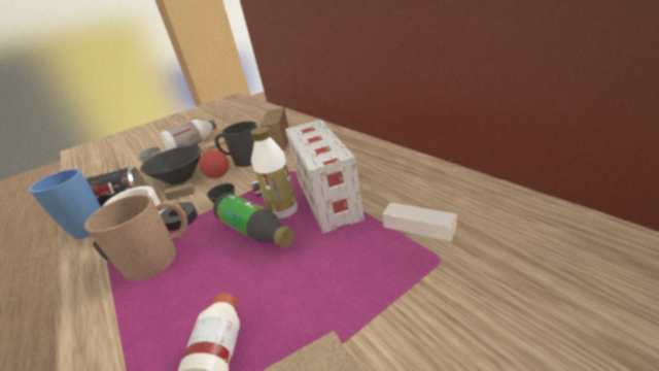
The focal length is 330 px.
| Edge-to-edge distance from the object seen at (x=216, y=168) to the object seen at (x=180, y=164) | 8 millimeters |
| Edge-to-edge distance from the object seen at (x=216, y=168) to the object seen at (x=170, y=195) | 33 millimeters |
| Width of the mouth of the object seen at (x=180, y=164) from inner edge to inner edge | 132 millimeters |
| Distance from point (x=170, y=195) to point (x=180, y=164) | 141 millimeters |
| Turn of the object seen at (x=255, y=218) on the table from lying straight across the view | 41 degrees |
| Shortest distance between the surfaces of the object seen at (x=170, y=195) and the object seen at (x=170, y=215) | 61 millimeters |
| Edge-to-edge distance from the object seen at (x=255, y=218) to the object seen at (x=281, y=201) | 16 millimeters |
